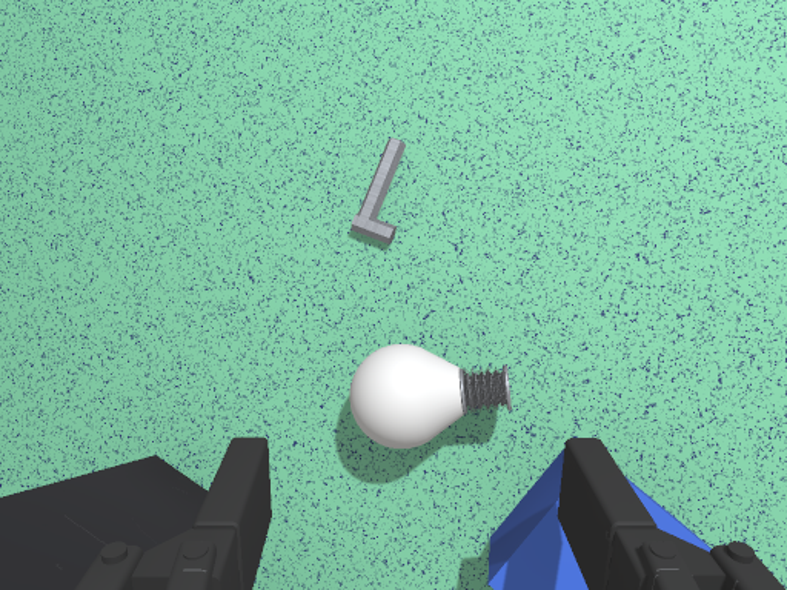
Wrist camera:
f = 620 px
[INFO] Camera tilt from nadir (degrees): 11
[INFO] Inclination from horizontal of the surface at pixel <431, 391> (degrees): 33
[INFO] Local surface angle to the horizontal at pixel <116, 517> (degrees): 90
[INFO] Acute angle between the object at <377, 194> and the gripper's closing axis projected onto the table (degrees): 68
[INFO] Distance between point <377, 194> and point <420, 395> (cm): 8.6
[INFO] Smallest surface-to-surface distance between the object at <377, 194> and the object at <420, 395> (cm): 4.3
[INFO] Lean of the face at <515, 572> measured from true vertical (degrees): 90
